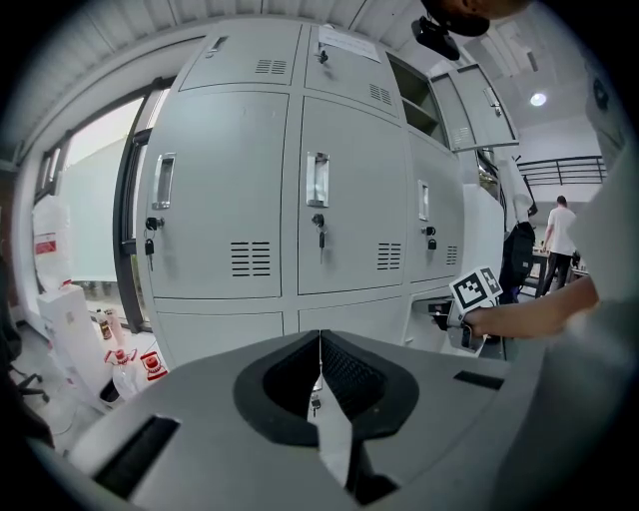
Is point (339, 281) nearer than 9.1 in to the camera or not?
no
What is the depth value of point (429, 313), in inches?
11.3 in
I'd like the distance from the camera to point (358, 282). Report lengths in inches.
12.3 in
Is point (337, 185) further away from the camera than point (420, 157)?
no
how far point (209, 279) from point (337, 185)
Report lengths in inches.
11.7 in
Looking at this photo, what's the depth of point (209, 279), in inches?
9.1 in
